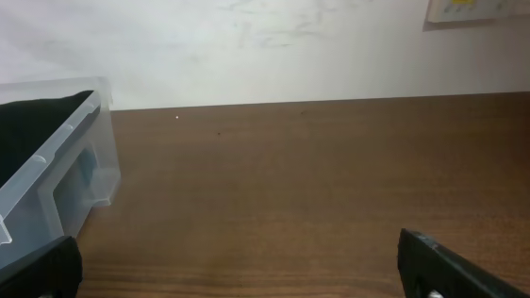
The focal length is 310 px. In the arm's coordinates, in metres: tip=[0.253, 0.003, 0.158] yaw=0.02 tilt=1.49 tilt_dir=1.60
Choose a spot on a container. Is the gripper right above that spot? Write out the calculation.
Container: at (13, 217)
Where the gripper would land: below the picture
Offset right in the picture ≈ -0.140 m
Offset up in the picture ≈ 0.079 m
Picture right, in the arm's axes = (cos(yaw), sin(yaw)) = (cos(0.02), sin(0.02)) = (1.000, 0.020)
Picture up, in the arm's axes = (-sin(yaw), cos(yaw)) = (-0.020, 1.000)
Move = offset right * picture right + offset up * picture up = -0.140 * (1.000, 0.020) + 0.079 * (-0.020, 1.000) = (-0.142, 0.076) m
Target = tip + move = (0.253, 0.003) + (-0.142, 0.076) = (0.111, 0.079) m
Length of the move = sqrt((-0.142)^2 + 0.076^2) = 0.161 m
Lined up (within 0.02 m)? 0.161 >= 0.02, so no
